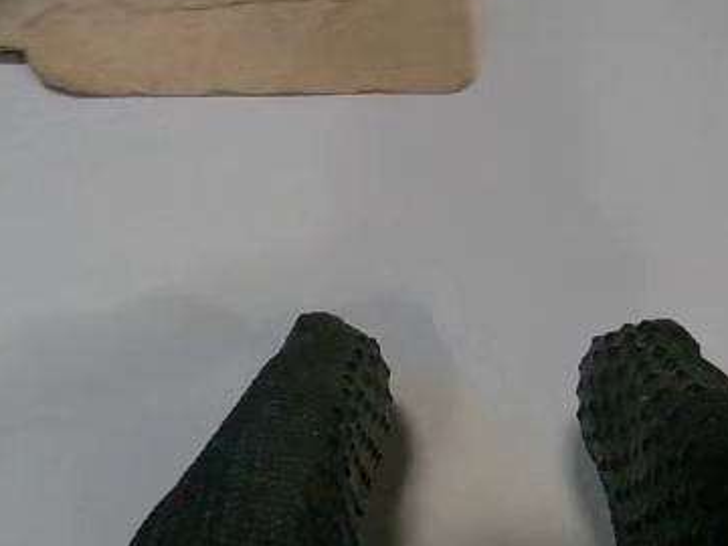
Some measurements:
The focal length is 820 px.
Q: which is nearer, the spot at (397, 312) or the spot at (563, 69)
A: Weighing the spot at (397, 312) against the spot at (563, 69) for camera distance, the nearer is the spot at (397, 312).
Q: What's the distance from my viewpoint to the spot at (257, 243)? Answer in meters.
A: The range from the camera to the spot at (257, 243) is 0.129 m.
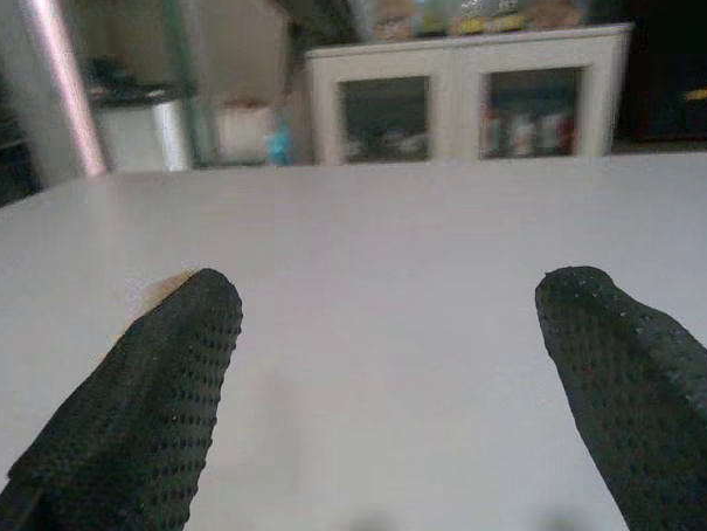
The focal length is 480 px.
Q: which is nearer, the spot at (357, 524) or the spot at (475, 110)
A: Weighing the spot at (357, 524) against the spot at (475, 110) for camera distance, the nearer is the spot at (357, 524).
Q: What's the distance from my viewpoint to the spot at (462, 107)? Answer in meters.
A: The range from the camera to the spot at (462, 107) is 1.028 m.
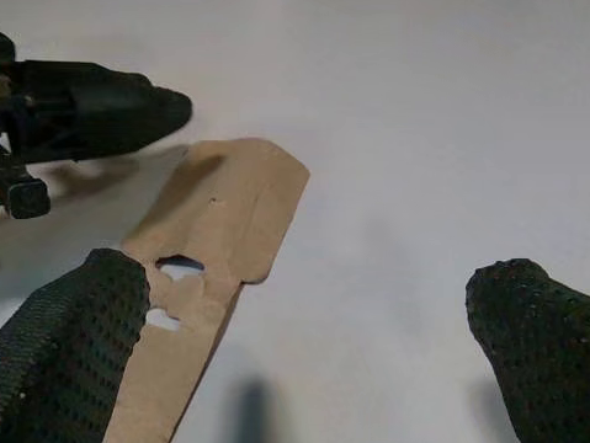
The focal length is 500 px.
Q: which is nearer, the spot at (302, 294) or the spot at (436, 423)
A: Weighing the spot at (302, 294) against the spot at (436, 423) for camera distance, the nearer is the spot at (436, 423).
Q: What's the distance from my viewpoint to the spot at (111, 279)? Answer in meters.
A: The range from the camera to the spot at (111, 279) is 0.083 m.
